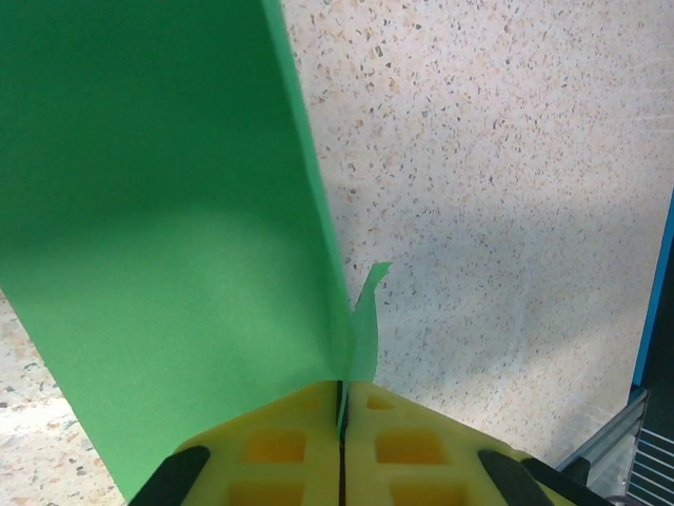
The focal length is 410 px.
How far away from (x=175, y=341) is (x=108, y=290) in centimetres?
2.9

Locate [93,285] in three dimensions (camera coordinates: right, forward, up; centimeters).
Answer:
(-7.5, 12.5, -1.0)

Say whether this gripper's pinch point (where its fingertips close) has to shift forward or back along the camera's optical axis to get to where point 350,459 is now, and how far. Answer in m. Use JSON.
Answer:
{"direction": "back", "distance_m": 0.033}

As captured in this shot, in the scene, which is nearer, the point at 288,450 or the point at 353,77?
the point at 288,450

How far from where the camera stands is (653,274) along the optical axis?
509 millimetres

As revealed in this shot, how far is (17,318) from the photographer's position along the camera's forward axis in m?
0.12

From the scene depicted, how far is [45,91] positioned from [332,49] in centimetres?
10.2

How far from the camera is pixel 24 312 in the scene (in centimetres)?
11.7

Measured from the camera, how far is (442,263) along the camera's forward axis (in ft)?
0.77

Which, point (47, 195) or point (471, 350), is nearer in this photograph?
point (47, 195)

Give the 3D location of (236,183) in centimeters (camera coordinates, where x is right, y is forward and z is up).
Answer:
(-3.6, 14.6, 2.4)

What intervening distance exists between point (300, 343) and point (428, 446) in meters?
0.12

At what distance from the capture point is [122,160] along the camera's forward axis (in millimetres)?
121

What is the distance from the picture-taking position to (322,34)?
0.526ft

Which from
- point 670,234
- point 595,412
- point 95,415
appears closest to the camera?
point 95,415

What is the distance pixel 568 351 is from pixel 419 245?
0.26m

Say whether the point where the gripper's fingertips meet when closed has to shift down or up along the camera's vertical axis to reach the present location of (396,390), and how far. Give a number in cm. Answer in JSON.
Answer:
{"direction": "down", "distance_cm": 4.4}

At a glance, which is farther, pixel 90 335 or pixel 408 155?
pixel 408 155

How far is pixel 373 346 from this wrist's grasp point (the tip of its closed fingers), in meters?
0.12

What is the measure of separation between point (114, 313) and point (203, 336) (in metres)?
0.03

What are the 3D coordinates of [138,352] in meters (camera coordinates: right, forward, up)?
(-0.067, 0.137, -0.034)

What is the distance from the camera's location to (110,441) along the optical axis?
0.457 ft

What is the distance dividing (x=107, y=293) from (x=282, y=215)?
6.7 cm

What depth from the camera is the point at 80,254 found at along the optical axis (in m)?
0.12

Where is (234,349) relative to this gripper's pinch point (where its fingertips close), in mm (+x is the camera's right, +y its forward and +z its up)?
(-41, 66, -3)

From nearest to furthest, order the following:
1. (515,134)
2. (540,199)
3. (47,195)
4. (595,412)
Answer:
1. (47,195)
2. (515,134)
3. (540,199)
4. (595,412)

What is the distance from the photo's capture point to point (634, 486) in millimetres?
613
